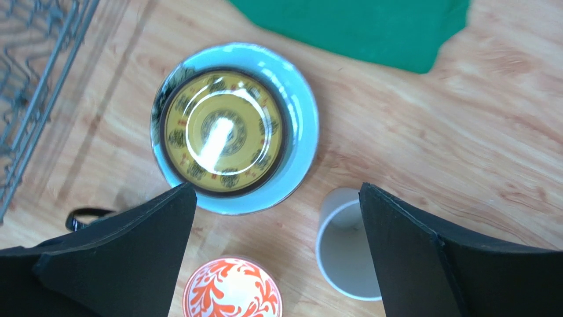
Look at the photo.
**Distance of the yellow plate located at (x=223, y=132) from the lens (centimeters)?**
Depth: 33.8 centimeters.

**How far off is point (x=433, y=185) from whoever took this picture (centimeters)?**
That's 35.1 centimeters.

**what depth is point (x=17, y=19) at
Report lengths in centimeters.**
About 37.2 centimeters from the camera.

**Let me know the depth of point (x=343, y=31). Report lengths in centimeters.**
That's 32.9 centimeters.

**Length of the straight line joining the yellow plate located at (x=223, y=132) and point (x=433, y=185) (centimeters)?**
Roughly 26.7 centimeters.

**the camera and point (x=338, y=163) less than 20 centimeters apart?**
nope

